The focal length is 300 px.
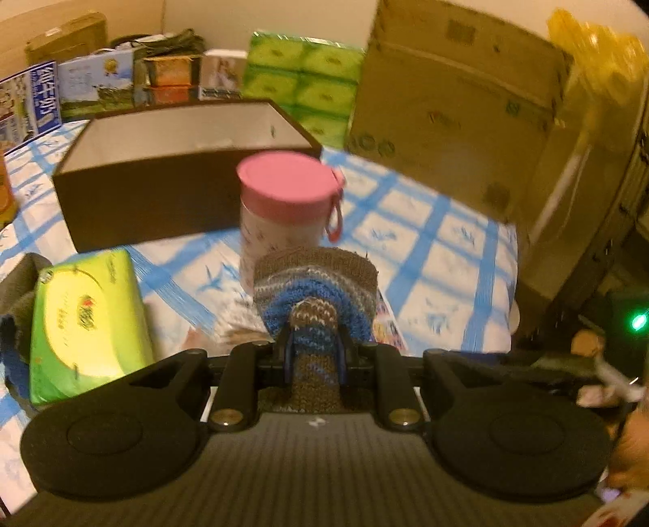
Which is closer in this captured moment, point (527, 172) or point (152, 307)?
point (152, 307)

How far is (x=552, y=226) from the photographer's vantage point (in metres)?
0.765

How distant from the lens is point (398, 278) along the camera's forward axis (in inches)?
15.24

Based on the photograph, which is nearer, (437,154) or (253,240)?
(253,240)

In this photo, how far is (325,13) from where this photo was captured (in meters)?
0.940

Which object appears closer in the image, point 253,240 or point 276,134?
point 253,240

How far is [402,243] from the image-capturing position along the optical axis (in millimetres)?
446

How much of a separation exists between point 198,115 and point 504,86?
56.5cm

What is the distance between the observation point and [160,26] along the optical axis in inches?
50.57

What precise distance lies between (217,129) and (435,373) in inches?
22.25

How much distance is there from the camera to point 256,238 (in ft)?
0.902

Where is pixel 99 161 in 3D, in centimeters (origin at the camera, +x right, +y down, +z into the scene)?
(-39.4, -17.3, 42.5)

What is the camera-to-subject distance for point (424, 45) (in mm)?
443

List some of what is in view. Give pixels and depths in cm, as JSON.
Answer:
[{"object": "dark open box", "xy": [170, 170], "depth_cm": 30.0}, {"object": "blue-checked cloth", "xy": [430, 260], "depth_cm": 42.7}, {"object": "green tissue pack", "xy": [85, 320], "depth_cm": 16.9}]

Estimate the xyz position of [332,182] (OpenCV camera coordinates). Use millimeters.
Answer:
(14, -67, 268)

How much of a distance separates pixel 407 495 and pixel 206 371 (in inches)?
2.78

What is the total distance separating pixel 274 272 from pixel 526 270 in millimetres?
1284

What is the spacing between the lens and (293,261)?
0.139 metres
